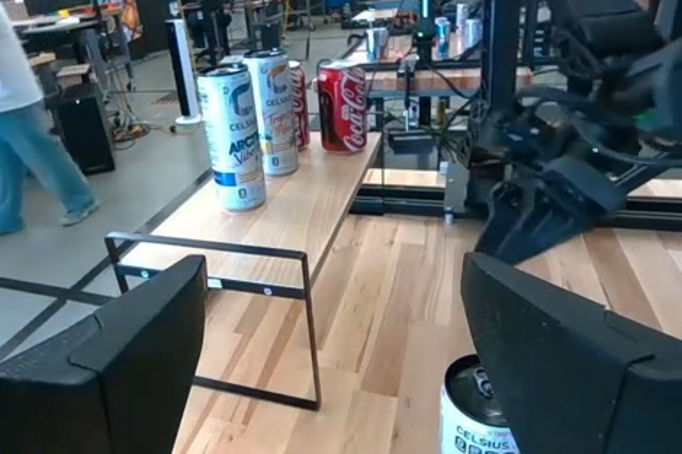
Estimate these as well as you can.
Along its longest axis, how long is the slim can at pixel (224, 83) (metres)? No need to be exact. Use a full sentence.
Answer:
Lengthwise, the slim can at pixel (224, 83) comes in at around 0.16 m.
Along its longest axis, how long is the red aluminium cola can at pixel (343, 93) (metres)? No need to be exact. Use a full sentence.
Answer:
Lengthwise, the red aluminium cola can at pixel (343, 93) comes in at around 0.13 m.
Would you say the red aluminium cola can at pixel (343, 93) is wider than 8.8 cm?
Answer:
No.
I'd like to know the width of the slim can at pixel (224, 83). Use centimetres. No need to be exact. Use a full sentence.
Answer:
Width-wise, the slim can at pixel (224, 83) comes in at 5 cm.
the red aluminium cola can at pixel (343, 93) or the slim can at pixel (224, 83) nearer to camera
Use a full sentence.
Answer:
From the camera's viewpoint, the closer of the red aluminium cola can at pixel (343, 93) and the slim can at pixel (224, 83) is the slim can.
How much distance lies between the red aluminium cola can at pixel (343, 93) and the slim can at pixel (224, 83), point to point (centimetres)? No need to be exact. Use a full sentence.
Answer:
In the real scene, the red aluminium cola can at pixel (343, 93) and the slim can at pixel (224, 83) are separated by 20 cm, point to point.
